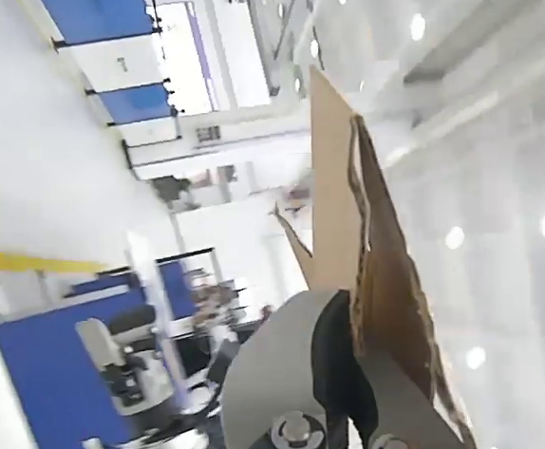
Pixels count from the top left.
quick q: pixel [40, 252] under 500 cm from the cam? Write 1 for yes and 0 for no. 1
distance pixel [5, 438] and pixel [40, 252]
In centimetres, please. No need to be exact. Approximately 284 cm.
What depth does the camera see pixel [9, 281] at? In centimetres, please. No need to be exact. Approximately 251 cm.
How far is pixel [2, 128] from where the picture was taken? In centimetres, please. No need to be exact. Approximately 317 cm.
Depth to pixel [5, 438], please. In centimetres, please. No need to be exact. Approximately 54 cm.
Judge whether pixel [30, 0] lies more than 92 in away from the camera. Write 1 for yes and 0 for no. 1
